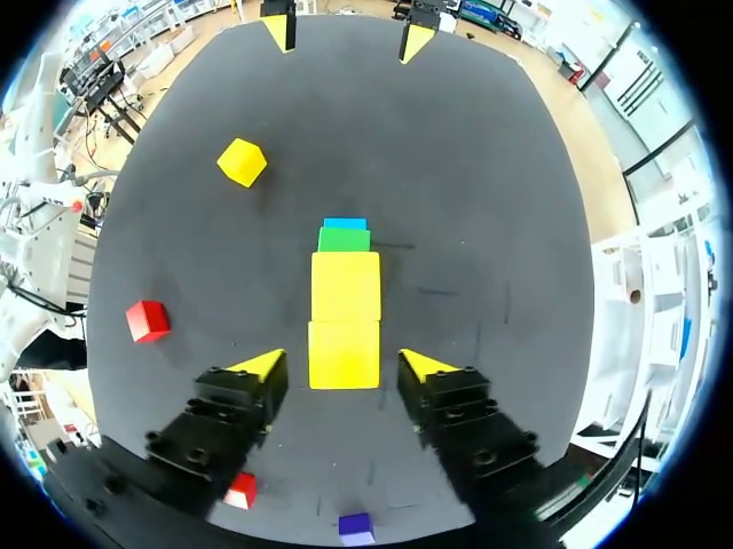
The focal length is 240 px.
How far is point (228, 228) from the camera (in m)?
0.197
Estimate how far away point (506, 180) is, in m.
0.217
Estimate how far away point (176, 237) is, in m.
0.194
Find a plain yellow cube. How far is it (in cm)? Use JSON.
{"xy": [341, 348], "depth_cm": 9.9}
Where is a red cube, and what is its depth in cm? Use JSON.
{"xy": [146, 317], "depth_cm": 15.0}
